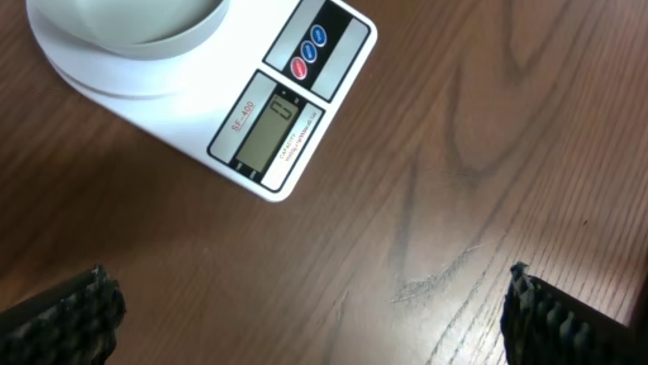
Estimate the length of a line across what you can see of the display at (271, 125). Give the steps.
Physical size: about 5.3 cm
Opposite edges: (248, 166), (287, 100)
Size in pixels = sqrt((287 - 248)^2 + (166 - 100)^2) = 77 px
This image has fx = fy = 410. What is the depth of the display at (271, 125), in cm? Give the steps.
Distance = focal length * physical size / size in pixels = 410 * 5.3 / 77 = 28.2 cm
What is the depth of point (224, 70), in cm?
27.7
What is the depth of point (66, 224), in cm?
26.9
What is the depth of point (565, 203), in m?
0.312
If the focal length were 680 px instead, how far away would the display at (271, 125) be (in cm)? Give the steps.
Distance = focal length * physical size / size in pixels = 680 * 5.3 / 77 = 46.8 cm
